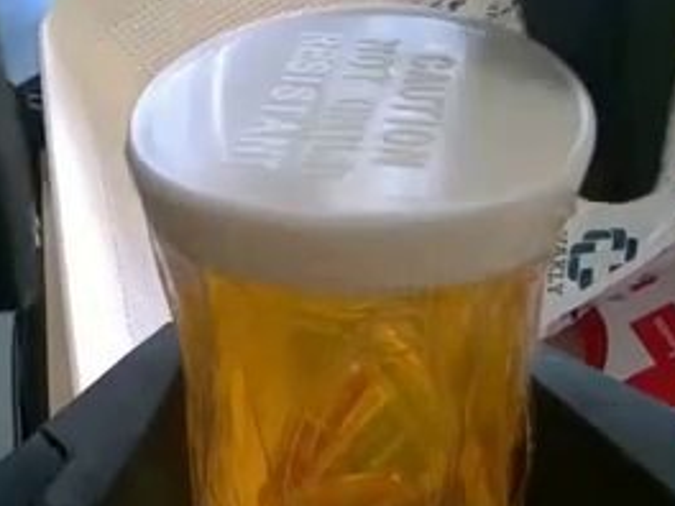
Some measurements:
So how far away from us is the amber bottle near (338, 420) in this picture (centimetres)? Close to 7.6 centimetres.
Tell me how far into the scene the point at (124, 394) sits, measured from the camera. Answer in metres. Somewhere near 0.082 metres.
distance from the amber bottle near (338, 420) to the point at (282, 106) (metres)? roughly 0.030 metres
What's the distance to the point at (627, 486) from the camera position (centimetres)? Roughly 7.2 centimetres from the viewpoint.
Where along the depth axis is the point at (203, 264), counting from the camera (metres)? 0.072 metres.
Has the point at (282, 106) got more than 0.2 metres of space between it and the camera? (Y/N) N
